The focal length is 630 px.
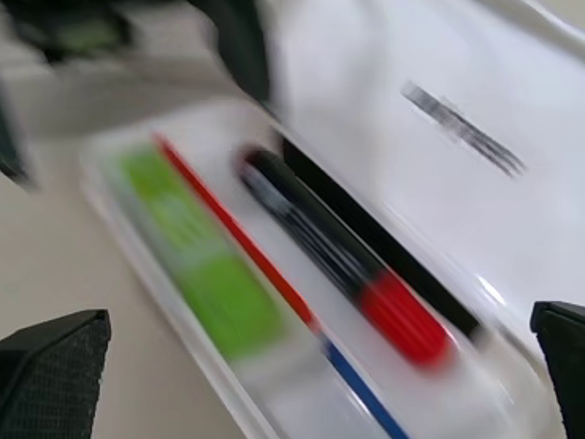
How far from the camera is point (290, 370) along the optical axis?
0.736 feet

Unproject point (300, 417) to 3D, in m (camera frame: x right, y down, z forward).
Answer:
(0.003, 0.069, 0.212)

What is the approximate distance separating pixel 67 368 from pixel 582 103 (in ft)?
0.605

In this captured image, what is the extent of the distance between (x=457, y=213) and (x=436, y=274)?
0.080ft

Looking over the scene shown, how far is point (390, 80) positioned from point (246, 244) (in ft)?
0.291

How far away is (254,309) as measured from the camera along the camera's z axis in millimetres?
226

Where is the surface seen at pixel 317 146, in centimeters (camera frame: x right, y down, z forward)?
(1.1, -3.2, 28.2)

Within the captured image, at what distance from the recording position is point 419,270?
23.7 cm

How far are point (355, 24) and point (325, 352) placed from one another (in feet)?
0.455

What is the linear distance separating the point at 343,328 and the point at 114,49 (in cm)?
14.0

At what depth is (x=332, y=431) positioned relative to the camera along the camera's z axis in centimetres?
20.8

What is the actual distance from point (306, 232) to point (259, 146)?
5.3 cm

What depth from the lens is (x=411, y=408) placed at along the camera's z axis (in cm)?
21.3

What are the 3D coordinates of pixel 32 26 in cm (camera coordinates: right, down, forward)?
(-9.2, -6.8, 22.3)

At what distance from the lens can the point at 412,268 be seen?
0.239m

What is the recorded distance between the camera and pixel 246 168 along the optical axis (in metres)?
0.274

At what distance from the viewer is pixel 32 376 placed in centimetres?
6.9

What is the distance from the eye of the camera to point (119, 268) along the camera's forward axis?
251mm
